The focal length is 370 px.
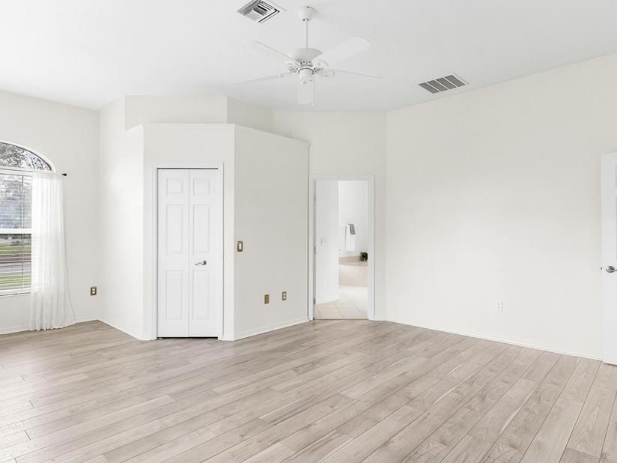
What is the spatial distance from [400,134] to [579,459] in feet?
14.1

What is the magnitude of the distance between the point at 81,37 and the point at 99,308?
3791mm

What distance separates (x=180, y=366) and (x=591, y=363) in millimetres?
4147

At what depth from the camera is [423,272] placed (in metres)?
5.30

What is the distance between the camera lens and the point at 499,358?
4.02 metres

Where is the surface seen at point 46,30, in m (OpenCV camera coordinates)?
(-2.37, -1.81, 3.26)

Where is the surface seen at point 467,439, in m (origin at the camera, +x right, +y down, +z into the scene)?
(1.03, 1.35, 2.45)

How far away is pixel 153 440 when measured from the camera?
234 cm

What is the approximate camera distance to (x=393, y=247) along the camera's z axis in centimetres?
559

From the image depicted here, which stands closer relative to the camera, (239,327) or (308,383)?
(308,383)

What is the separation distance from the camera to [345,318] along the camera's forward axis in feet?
18.9

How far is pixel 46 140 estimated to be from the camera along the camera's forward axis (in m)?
5.05

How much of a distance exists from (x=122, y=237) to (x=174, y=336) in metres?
1.54

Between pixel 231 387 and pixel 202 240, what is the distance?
202 cm

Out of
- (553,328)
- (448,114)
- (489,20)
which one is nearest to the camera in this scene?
(489,20)

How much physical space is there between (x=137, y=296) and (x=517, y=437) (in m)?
4.19

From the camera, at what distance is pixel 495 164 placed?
469 centimetres

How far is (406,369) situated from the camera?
3650mm

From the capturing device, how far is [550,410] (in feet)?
9.39

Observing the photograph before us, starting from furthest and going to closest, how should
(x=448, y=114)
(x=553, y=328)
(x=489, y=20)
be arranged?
(x=448, y=114)
(x=553, y=328)
(x=489, y=20)

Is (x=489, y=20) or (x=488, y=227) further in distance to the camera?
(x=488, y=227)

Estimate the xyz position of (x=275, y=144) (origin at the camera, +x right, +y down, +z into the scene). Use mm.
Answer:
(-465, -1197, 5090)

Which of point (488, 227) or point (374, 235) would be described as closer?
point (488, 227)
